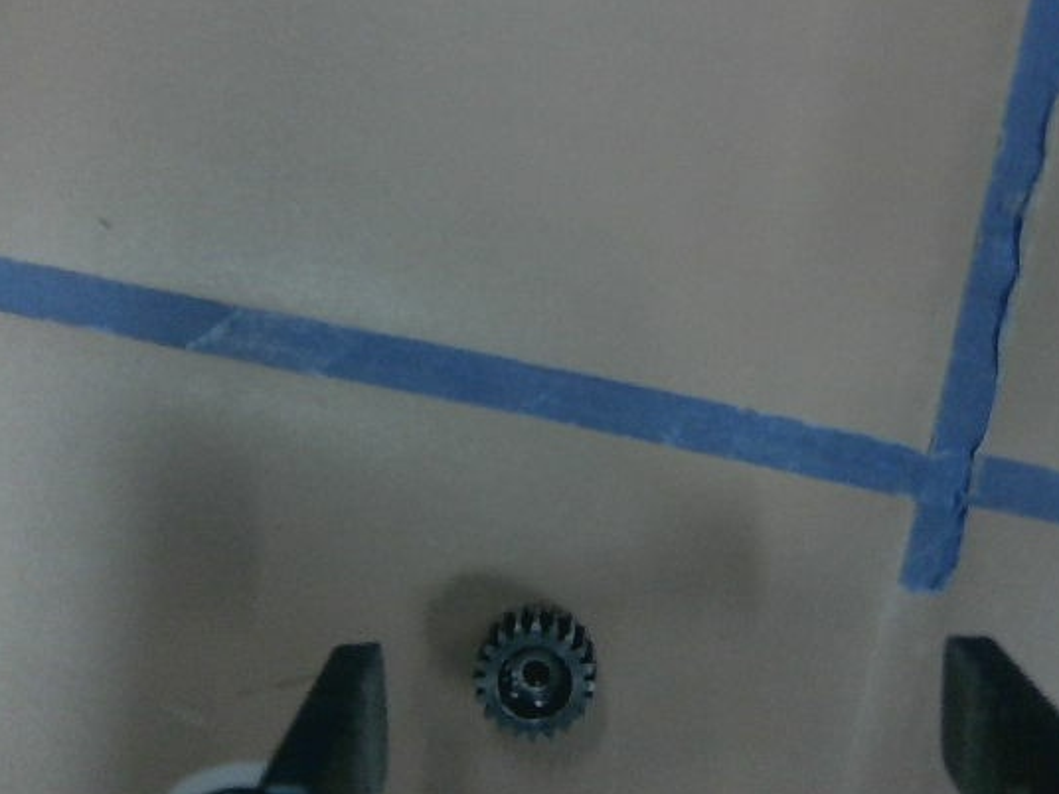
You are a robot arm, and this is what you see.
[INFO] object width the toothed gear (centimeters): 2.2
